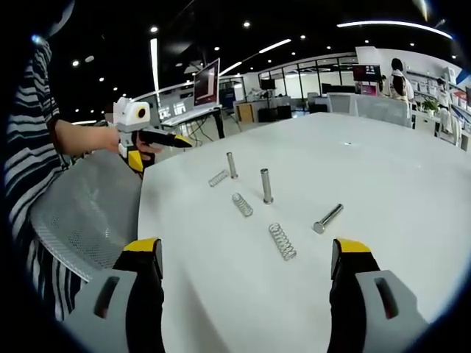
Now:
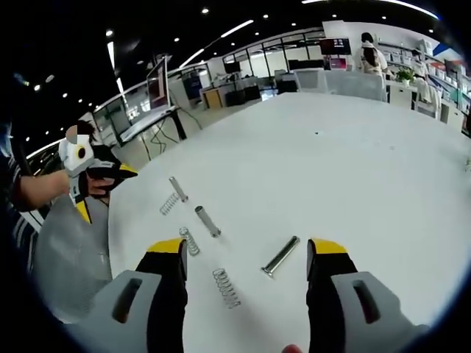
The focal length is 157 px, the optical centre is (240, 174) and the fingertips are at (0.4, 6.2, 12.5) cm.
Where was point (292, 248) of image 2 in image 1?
[338, 211]
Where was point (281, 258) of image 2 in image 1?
[331, 216]
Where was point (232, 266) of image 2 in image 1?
[286, 223]
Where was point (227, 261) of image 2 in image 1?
[280, 219]
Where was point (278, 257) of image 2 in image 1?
[329, 215]
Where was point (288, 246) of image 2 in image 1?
[336, 209]
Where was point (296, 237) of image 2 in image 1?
[341, 204]
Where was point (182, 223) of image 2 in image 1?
[234, 192]
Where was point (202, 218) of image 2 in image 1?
[264, 179]
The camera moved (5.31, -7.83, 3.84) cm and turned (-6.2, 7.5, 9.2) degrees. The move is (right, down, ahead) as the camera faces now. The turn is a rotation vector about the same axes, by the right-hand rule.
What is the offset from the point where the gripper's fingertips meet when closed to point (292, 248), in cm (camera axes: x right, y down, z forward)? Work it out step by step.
Match in image 1: (338, 211)
Lens distortion: too large to triangulate
Estimated depth ~ 16.4 cm
Right of the camera ~ 6.1 cm
Down from the camera ~ 8.8 cm
Offset = (right, down, depth) - fingertips = (6.1, 8.8, 16.4) - (0.4, 6.2, 12.5) = (5.7, 2.6, 3.9) cm
Would closing now pinch that exact spot? no
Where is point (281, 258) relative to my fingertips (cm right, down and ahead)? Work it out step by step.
Match in image 1: (331, 216)
Lens distortion: too large to triangulate
Estimated depth ~ 15.6 cm
Right of the camera ~ 4.7 cm
Down from the camera ~ 9.6 cm
Offset = (right, down, depth) - fingertips = (4.7, 9.6, 15.6) - (0.4, 6.2, 12.5) = (4.3, 3.4, 3.1) cm
Would closing now pinch that exact spot? no
